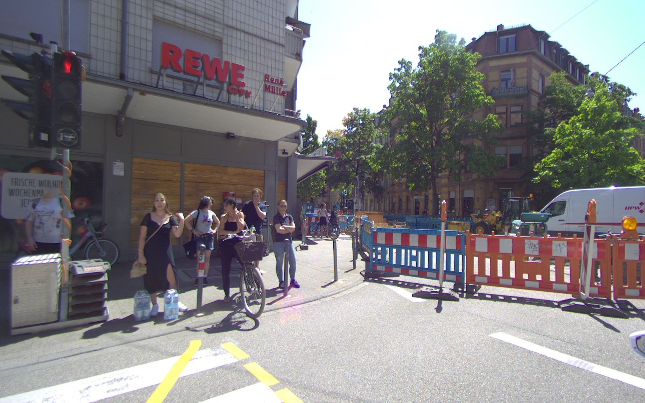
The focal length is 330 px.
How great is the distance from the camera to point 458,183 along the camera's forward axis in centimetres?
3632

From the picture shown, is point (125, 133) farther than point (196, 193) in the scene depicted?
No

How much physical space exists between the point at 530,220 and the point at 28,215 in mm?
15199

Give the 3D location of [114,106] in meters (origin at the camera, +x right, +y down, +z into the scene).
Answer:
(-4.74, -2.11, 7.46)

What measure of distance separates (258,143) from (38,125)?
200 inches

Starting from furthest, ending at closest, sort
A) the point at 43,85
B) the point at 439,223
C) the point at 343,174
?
the point at 343,174 → the point at 439,223 → the point at 43,85

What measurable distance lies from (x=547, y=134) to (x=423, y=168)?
9914 mm

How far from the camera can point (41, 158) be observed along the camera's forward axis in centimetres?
705

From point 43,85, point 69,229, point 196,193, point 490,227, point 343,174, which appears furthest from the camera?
point 343,174

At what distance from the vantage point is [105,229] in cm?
714

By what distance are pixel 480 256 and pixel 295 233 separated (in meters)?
6.92

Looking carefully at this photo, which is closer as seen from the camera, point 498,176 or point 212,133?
point 212,133

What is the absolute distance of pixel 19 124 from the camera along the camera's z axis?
6.88 meters

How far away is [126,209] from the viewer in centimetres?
795

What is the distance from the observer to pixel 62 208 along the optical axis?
16.6 ft

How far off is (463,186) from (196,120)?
32483mm

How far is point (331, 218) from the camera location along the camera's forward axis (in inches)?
615

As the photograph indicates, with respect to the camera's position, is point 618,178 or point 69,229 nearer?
point 69,229

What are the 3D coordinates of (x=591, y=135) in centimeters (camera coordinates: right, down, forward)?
(1623, -400, 2016)

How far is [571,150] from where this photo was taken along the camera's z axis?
1042 inches

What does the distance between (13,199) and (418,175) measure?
2909cm

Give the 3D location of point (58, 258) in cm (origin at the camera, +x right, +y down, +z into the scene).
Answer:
(-376, 74, 466)

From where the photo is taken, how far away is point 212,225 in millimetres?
6323
